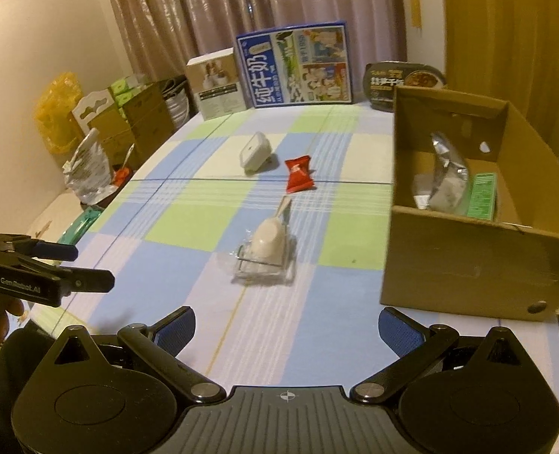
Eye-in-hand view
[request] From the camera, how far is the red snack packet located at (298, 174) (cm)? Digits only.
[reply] 44.6
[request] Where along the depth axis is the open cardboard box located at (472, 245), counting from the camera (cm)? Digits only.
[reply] 17.8
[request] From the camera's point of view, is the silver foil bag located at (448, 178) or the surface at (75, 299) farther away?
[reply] surface at (75, 299)
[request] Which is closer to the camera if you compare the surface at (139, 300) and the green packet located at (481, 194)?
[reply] green packet located at (481, 194)
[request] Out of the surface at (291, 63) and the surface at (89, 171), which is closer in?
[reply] surface at (291, 63)
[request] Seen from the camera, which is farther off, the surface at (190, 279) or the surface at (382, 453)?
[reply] surface at (190, 279)
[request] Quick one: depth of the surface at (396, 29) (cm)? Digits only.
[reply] 112.2
